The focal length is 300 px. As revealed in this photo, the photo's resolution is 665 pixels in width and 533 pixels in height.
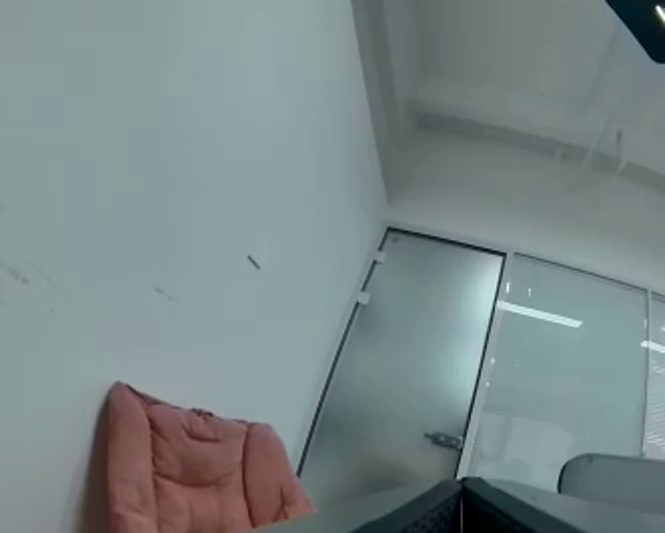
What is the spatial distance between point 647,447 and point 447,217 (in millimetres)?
2119

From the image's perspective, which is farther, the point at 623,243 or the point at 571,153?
the point at 571,153

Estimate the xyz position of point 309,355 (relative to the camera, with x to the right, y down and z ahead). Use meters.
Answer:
(-0.140, 0.477, 1.660)

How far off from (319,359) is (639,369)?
2052 mm

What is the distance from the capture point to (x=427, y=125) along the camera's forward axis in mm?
2712

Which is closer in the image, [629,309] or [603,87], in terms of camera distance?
[629,309]

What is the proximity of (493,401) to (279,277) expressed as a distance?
4.288ft

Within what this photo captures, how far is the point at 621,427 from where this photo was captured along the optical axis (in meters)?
1.026

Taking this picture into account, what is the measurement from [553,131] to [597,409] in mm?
2108

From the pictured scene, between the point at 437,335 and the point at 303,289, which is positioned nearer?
the point at 303,289

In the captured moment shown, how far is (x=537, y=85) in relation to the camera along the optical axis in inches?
72.38

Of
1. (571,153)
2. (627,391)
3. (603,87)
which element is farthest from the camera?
(571,153)

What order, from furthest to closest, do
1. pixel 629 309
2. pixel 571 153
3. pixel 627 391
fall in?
1. pixel 571 153
2. pixel 629 309
3. pixel 627 391

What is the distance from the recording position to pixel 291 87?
3.885 ft

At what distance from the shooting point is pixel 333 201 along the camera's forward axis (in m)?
1.644

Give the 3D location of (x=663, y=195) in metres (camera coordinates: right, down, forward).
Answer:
(2.839, -0.848, 1.659)

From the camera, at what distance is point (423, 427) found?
4.822ft

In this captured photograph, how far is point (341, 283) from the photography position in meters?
1.872

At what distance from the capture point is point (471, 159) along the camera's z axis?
2.413 m

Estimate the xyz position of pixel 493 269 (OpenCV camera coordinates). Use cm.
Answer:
(106.3, -0.8, 184.1)

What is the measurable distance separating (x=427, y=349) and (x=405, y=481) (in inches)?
30.85

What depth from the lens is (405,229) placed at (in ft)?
7.230

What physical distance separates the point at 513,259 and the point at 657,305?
1162mm
